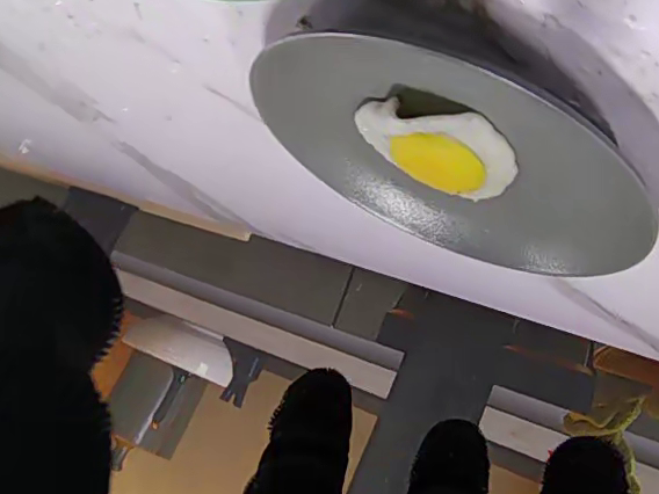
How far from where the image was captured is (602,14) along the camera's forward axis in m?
0.174

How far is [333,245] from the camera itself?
56.9cm

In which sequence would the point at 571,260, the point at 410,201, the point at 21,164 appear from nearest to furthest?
the point at 571,260 → the point at 410,201 → the point at 21,164

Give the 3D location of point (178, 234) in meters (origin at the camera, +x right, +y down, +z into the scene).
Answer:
(-0.165, -0.012, 0.733)

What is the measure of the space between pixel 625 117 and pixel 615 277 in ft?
0.498

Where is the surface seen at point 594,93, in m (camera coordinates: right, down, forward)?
(0.088, -0.051, 0.205)

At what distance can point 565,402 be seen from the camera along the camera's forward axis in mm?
468

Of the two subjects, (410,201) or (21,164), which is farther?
(21,164)

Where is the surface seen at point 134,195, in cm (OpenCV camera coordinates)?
(-22.0, -5.7, 76.4)

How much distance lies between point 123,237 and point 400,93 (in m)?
0.589

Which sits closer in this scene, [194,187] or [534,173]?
[534,173]

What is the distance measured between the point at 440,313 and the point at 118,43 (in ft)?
1.032

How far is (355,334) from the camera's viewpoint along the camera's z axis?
22.72 inches

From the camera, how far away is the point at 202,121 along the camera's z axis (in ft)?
1.412

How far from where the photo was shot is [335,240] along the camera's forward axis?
1.799 feet

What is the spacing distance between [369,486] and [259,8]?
0.398m

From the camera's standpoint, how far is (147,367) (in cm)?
68.0

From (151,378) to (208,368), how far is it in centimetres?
7.6

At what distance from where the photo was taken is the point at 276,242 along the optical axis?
657mm

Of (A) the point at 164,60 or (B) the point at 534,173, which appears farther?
(A) the point at 164,60

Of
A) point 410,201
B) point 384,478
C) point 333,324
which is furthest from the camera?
point 333,324

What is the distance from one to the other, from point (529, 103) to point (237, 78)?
181 millimetres

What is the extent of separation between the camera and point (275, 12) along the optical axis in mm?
263
